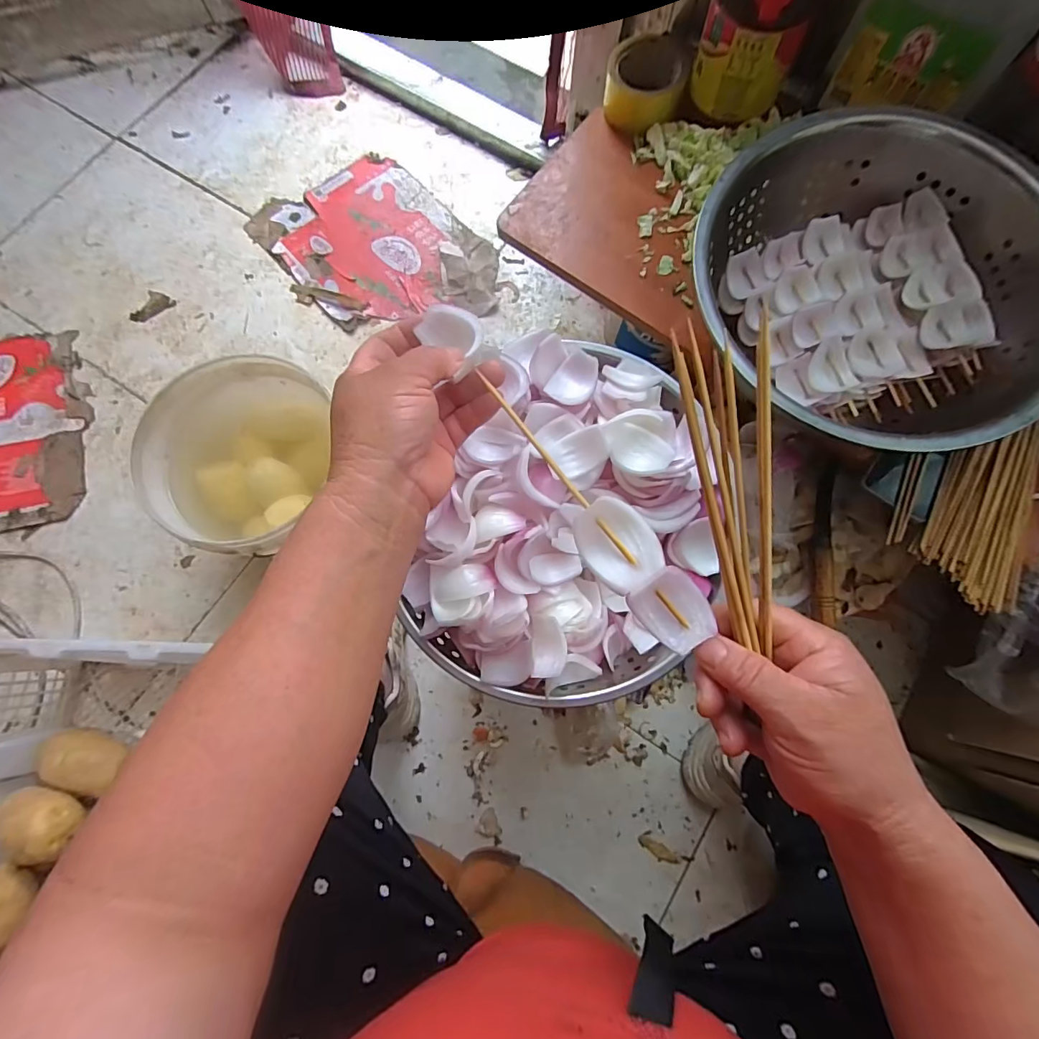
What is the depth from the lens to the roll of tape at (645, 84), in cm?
59.1
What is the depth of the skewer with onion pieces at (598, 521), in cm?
27.1
